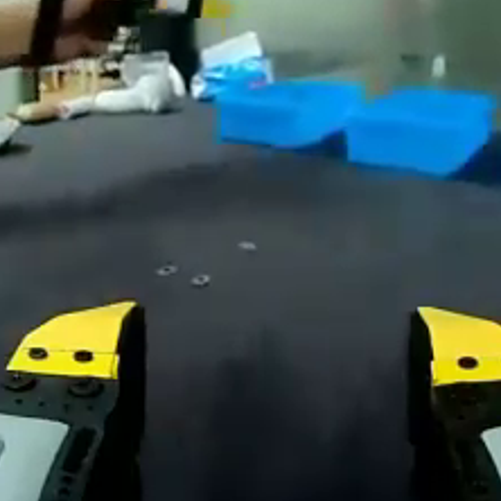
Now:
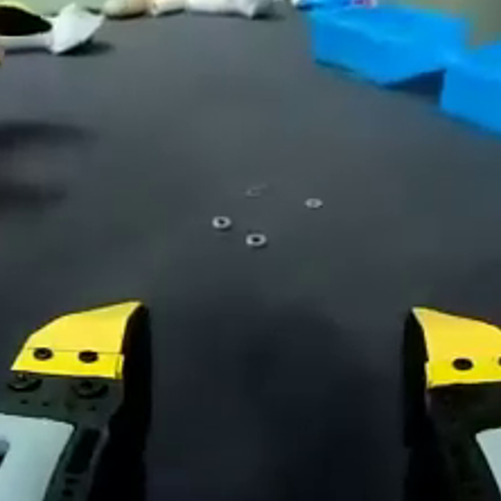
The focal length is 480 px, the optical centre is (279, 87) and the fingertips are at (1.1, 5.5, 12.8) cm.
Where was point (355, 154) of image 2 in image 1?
[276, 205]
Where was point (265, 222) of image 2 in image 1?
[206, 267]
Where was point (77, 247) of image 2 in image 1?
[31, 314]
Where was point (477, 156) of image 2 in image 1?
[389, 192]
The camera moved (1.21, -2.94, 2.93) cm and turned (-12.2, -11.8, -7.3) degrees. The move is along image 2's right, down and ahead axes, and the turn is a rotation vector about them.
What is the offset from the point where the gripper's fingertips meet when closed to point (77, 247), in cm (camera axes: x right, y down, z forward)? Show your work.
In image 1: (31, 314)
Lens distortion: too large to triangulate
Depth by eye ≈ 22.3 cm
Right of the camera ≈ -10.5 cm
Down from the camera ≈ 8.3 cm
From the fingertips = (right, down, depth) - fingertips = (-10.5, 8.3, 22.3) - (1.1, 5.5, 12.8) = (-11.6, 2.8, 9.5) cm
Would closing now pinch that exact spot? no
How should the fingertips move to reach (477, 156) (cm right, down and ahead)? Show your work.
In image 1: (389, 192)
Lens distortion: large, but it has little effect on this depth
With the camera's turn undone = (389, 192) rotated by (12.2, 11.8, 7.3) degrees = (486, 112)
Shift in y = 112 - 156 = -44 px
Pixels from centre = 112 - 87 = 25 px
Depth = (focal length · move down - pixels from centre · move ahead) / shift = (480 · (-2.94) - 25 · 2.93) / (-44) = (-1411.2 - 73.25) / (-44) = -1484.45 / (-44) = 33.7 cm
Right of the camera ≈ 14.9 cm
Down from the camera ≈ 5.2 cm
From the fingertips = (right, down, depth) - fingertips = (14.9, 5.2, 33.7) - (1.1, 5.5, 12.8) = (13.8, -0.3, 20.9) cm
Would closing now pinch that exact spot? no
